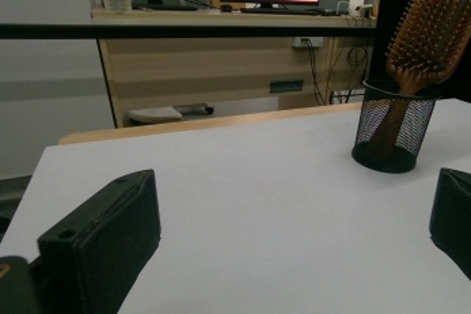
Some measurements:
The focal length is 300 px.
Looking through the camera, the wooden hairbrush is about 34.6 centimeters away.
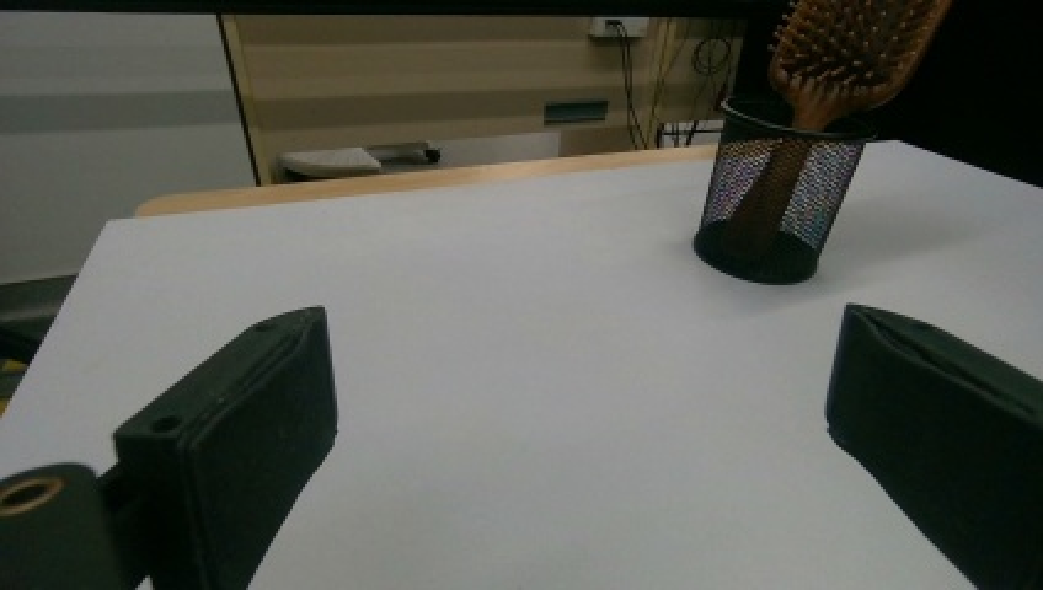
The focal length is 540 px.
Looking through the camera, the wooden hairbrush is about 31.6 centimeters away.
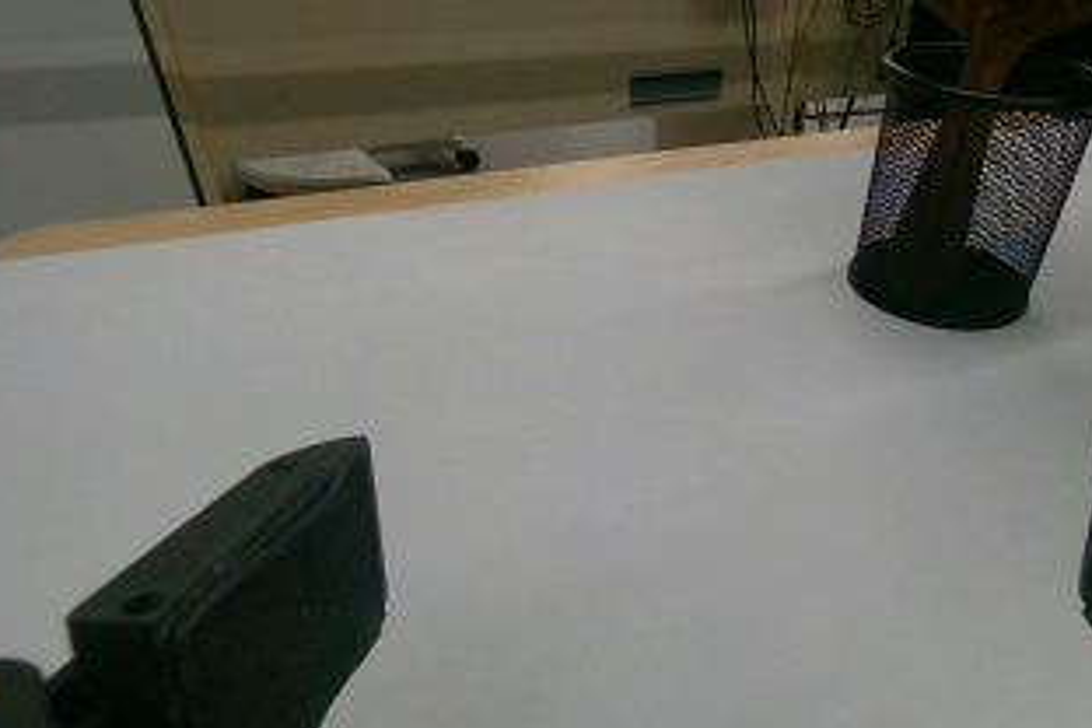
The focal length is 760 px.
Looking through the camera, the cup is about 28.8 centimeters away.
